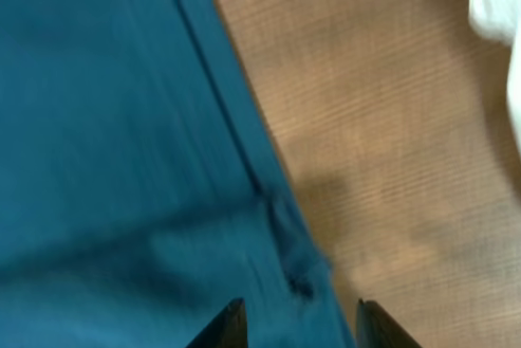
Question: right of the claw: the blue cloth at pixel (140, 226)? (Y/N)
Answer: N.

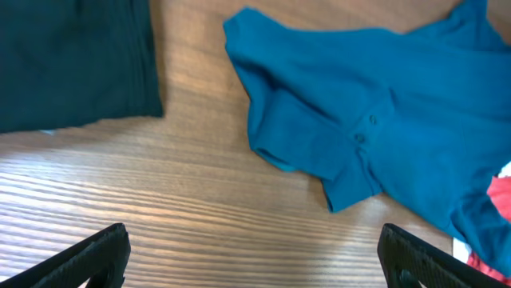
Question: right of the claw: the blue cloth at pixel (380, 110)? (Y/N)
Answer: Y.

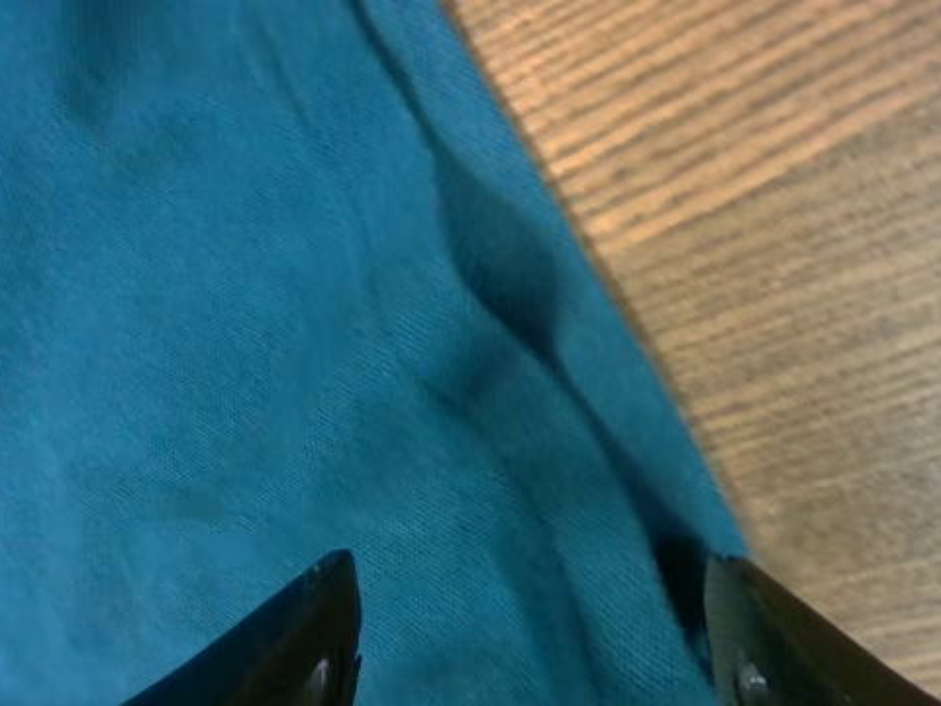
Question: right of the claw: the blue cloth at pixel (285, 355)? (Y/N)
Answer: N.

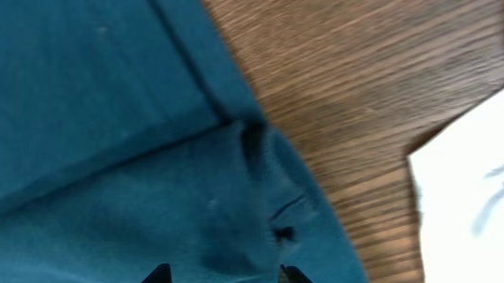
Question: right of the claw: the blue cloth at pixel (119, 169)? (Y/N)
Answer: N.

